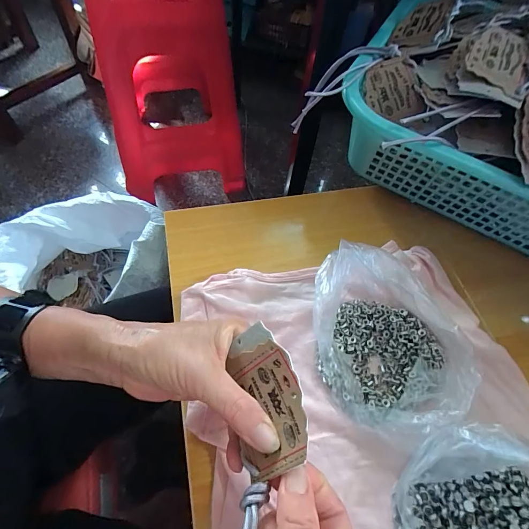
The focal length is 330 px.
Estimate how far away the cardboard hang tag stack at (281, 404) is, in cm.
20.4
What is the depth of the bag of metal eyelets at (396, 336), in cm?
27.3
